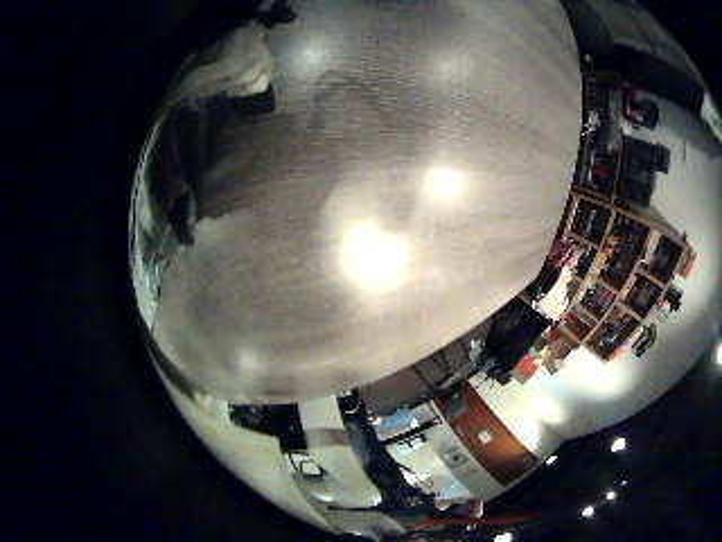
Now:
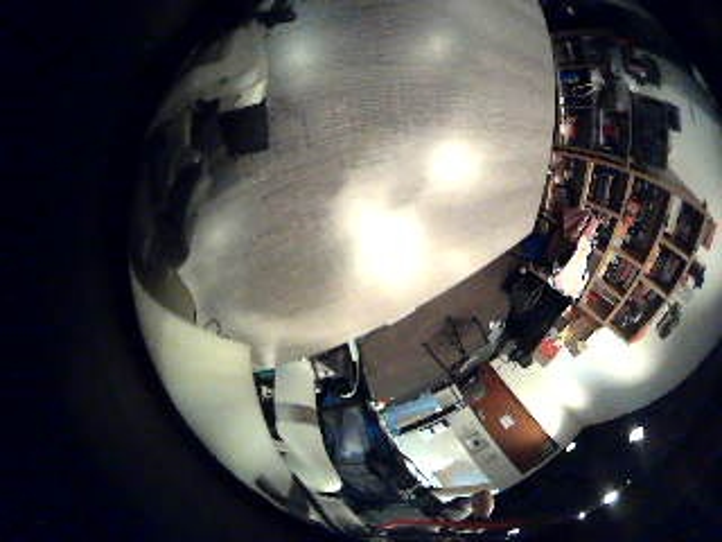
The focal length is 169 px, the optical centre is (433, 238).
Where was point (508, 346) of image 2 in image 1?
[487, 364]
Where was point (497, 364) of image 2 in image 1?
[476, 381]
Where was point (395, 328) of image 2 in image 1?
hidden
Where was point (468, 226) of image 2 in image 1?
[505, 280]
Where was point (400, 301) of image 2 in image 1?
[450, 334]
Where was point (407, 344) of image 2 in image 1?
hidden
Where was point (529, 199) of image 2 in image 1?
[540, 256]
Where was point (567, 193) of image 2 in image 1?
hidden
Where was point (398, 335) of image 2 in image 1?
hidden
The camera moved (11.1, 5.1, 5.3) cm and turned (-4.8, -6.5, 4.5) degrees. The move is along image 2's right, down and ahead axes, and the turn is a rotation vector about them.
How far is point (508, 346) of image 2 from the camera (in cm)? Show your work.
In image 1: (487, 364)
Lens distortion: too large to triangulate
Depth ≈ 235.2 cm
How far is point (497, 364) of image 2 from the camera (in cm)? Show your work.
In image 1: (476, 381)
Lens distortion: too large to triangulate
Depth ≈ 302.2 cm
